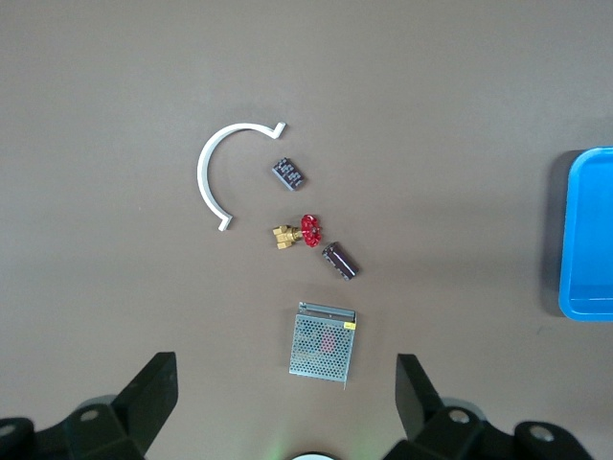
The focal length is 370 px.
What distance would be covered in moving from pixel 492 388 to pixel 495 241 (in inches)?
10.24

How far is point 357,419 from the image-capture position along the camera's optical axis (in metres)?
0.676

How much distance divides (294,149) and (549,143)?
387mm

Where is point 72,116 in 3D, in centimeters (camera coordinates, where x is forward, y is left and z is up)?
(62.0, 40.0, 19.8)

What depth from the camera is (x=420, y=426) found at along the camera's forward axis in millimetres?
115

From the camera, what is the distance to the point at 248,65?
1.890 feet

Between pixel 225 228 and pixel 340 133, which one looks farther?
pixel 225 228

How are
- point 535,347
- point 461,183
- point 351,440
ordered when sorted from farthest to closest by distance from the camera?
1. point 351,440
2. point 535,347
3. point 461,183

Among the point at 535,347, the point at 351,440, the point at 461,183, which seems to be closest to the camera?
the point at 461,183

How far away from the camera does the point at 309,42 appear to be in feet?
1.839

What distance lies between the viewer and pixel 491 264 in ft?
1.963

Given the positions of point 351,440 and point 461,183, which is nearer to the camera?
point 461,183

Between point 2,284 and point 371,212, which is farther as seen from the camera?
point 2,284

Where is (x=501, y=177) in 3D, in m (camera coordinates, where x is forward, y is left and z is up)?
(0.571, -0.297, 0.087)

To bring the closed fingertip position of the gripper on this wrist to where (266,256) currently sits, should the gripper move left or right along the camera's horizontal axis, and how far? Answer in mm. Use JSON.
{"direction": "left", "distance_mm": 63}

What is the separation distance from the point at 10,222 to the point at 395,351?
0.728 m

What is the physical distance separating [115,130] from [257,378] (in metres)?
0.498

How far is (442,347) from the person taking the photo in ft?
2.078

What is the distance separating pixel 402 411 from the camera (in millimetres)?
135

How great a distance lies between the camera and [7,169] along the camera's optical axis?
2.129 feet

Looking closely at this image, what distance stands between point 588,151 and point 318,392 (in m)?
0.574

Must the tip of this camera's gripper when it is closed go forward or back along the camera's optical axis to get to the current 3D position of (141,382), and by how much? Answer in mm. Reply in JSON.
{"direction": "back", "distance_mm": 40}

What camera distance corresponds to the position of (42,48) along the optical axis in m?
0.603

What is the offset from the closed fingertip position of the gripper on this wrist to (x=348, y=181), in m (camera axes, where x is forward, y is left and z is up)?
(0.431, -0.072, 0.146)

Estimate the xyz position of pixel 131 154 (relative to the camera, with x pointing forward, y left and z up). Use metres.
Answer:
(0.622, 0.300, 0.134)

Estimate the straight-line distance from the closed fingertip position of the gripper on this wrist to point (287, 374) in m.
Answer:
0.545

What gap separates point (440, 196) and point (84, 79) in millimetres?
609
